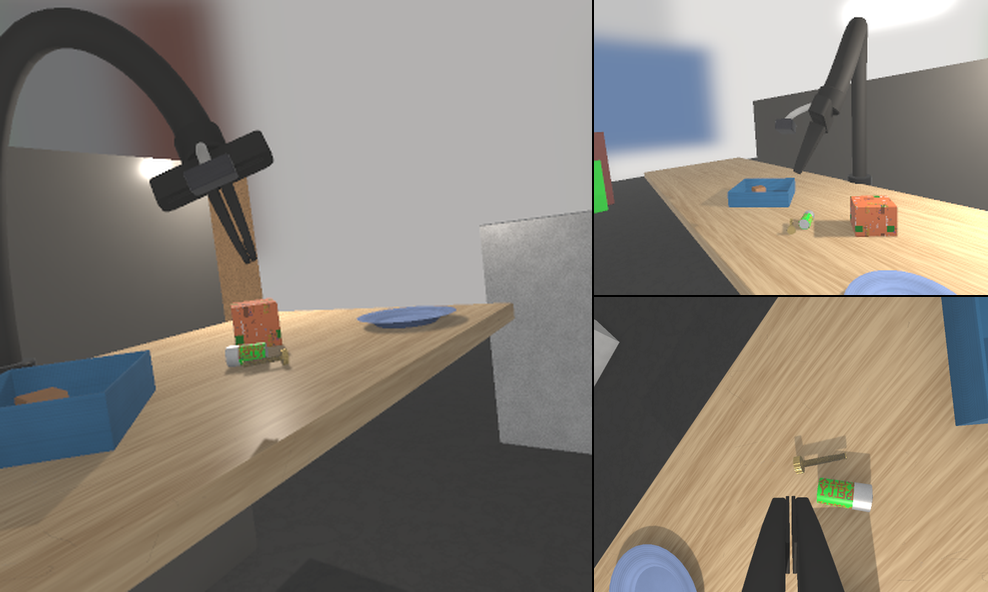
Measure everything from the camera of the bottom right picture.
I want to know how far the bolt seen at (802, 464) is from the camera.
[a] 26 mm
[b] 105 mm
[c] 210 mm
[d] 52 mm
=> [c] 210 mm
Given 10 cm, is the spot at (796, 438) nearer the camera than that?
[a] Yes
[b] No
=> [b] No
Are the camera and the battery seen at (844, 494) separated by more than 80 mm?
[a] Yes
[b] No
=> [a] Yes
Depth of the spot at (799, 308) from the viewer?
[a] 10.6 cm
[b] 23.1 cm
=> [b] 23.1 cm
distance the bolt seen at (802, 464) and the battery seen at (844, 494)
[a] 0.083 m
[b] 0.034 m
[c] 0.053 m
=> [c] 0.053 m
